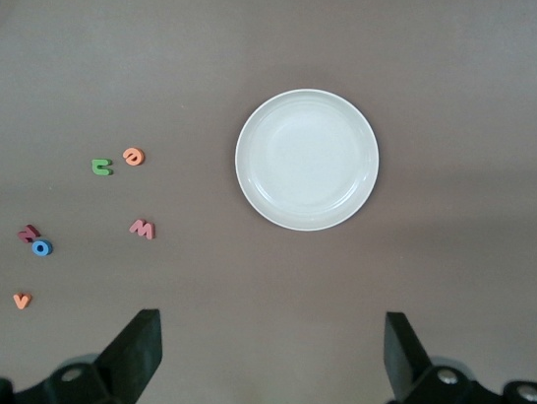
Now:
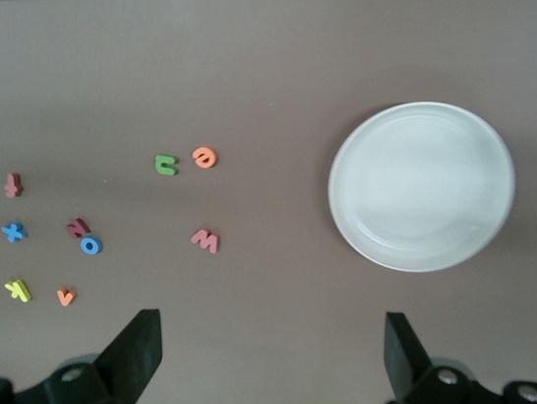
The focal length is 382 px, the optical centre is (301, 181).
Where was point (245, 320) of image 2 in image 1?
[185, 298]
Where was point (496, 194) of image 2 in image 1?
[368, 157]
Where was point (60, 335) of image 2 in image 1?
[18, 339]
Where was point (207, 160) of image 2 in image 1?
[135, 158]
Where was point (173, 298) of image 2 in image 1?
[120, 286]
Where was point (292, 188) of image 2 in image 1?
[209, 174]
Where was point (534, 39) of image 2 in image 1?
[374, 35]
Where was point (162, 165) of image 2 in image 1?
[98, 167]
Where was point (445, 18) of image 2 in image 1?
[306, 25]
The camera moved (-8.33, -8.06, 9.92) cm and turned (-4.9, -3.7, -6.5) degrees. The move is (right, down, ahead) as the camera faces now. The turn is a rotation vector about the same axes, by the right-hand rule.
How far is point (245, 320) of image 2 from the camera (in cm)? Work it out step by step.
In image 1: (185, 298)
Lens distortion: small
With the camera's turn undone = (185, 298) rotated by (4.9, 3.7, 6.5) degrees = (203, 250)
Shift in y = 250 − 320 = -70 px
Pixels from centre = 250 − 181 = 69 px
Depth = (focal length × move down − pixels from centre × move ahead) ÷ shift = (382 × (-8.06) − 69 × 9.92) ÷ (-70) = (-3078.92 − 684.48) ÷ (-70) = -3763.4 ÷ (-70) = 53.8 cm
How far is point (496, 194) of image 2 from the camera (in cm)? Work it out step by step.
In image 1: (368, 157)
Lens distortion: small
With the camera's turn undone = (368, 157) rotated by (4.9, 3.7, 6.5) degrees = (399, 133)
Shift in x = 399 − 496 = -97 px
Pixels from centre = 399 − 301 = 98 px
Depth = (focal length × move right − pixels from centre × move ahead) ÷ shift = (382 × (-8.33) − 98 × 9.92) ÷ (-97) = (-3182.06 − 972.16) ÷ (-97) = -4154.22 ÷ (-97) = 42.8 cm
